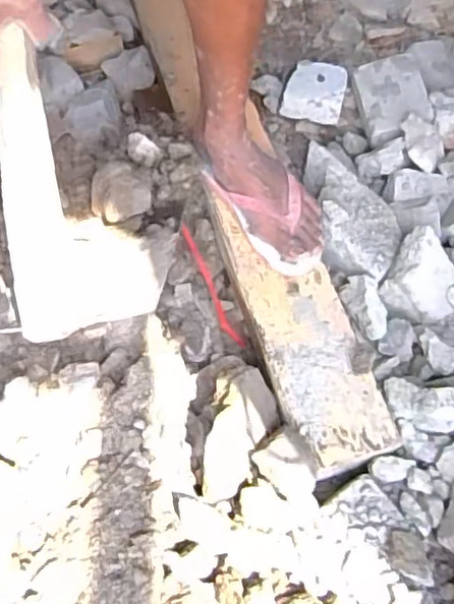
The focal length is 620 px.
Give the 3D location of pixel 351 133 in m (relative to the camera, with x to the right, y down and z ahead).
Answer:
(0.205, -0.279, 1.022)

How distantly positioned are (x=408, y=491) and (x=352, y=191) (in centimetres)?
40.6

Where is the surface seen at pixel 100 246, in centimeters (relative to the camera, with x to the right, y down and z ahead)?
(-13.9, -6.1, 66.9)

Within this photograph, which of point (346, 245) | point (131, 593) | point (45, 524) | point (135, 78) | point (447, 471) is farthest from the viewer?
point (135, 78)

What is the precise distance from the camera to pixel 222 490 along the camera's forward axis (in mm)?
665

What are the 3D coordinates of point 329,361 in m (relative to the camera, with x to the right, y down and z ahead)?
(0.122, 0.070, 0.763)

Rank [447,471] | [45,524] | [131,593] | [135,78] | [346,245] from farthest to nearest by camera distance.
[135,78] → [346,245] → [447,471] → [45,524] → [131,593]

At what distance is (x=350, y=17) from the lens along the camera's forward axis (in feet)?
3.725

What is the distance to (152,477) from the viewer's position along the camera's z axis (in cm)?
66.2

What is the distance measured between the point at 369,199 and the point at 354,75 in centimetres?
25.8

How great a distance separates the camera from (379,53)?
43.59 inches

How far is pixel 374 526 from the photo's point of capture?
0.680 m

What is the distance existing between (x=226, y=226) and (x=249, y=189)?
2.86 inches

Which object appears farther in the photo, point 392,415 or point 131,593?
point 392,415

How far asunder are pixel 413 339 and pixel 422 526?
232mm

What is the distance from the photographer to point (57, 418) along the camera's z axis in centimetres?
69.5

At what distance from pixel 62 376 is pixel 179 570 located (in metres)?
0.243

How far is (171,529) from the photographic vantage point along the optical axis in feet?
2.077

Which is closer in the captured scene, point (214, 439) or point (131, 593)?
point (131, 593)

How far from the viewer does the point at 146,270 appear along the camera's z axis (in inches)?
23.88

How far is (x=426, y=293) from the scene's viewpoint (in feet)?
2.674
